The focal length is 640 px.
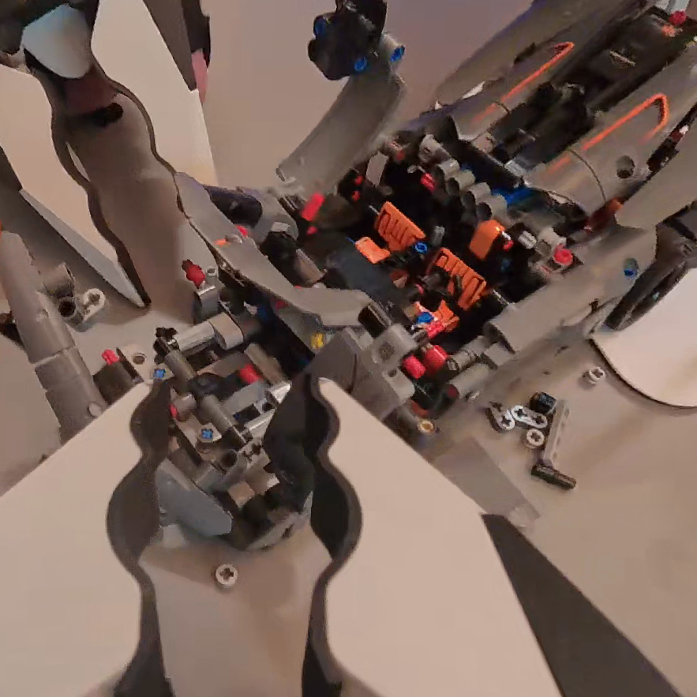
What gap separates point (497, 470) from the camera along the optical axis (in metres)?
0.254

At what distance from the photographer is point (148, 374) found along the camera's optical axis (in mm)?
240

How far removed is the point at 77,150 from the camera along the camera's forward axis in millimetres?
320

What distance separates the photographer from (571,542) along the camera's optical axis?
252 millimetres

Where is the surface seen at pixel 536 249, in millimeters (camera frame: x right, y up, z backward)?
(68, 34, -270)

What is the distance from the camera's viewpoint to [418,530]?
0.298ft

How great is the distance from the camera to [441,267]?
0.275 meters

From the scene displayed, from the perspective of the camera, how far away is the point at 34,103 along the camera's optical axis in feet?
0.777

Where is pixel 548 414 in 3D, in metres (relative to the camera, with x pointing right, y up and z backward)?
(0.081, -0.031, -0.285)

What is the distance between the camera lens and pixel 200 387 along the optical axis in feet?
0.733

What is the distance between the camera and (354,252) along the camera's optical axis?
0.257 m
